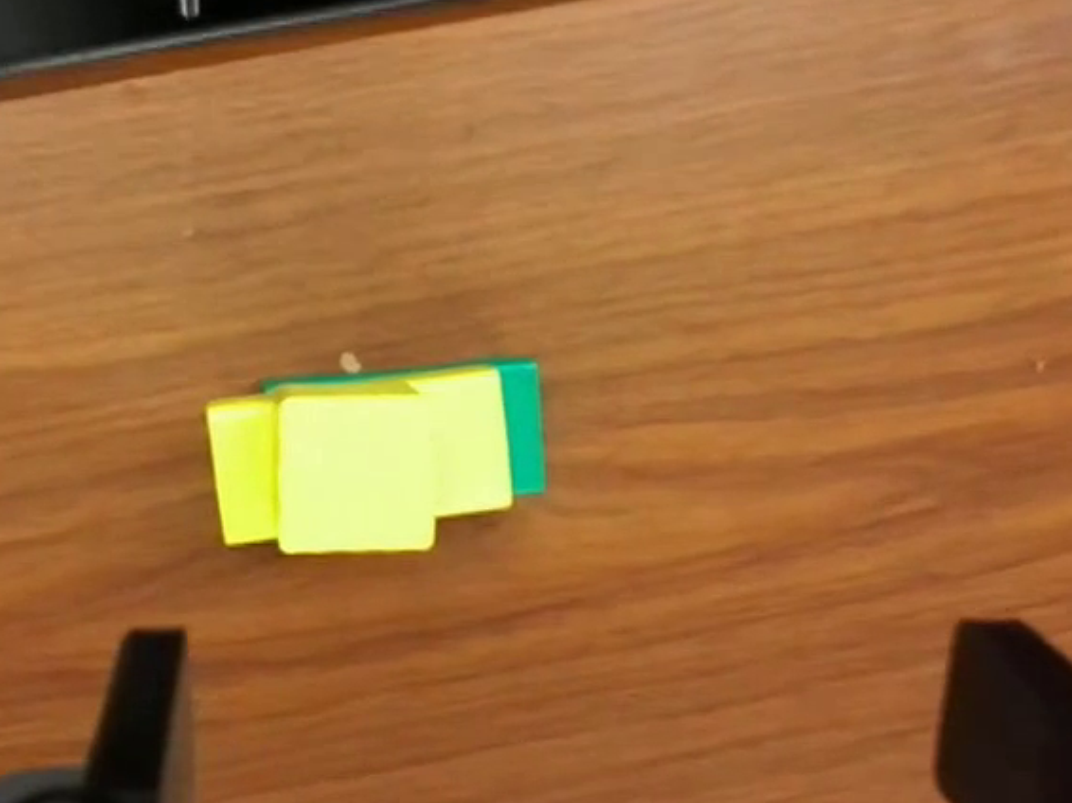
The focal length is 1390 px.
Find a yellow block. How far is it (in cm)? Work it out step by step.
Position in the image: (360, 472)
Opposite edges: (353, 386), (357, 549)
Size in pixels = √((357 - 353)² + (549 - 386)²) = 163 px
True size ≈ 3.4 cm
Distance = focal length · true size / size in pixels = 1390 · 3.4 / 163 = 29.0 cm
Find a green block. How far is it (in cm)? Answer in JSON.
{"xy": [519, 377], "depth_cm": 30.5}
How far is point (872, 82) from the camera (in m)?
0.331
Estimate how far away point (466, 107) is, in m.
0.326
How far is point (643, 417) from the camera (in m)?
0.341
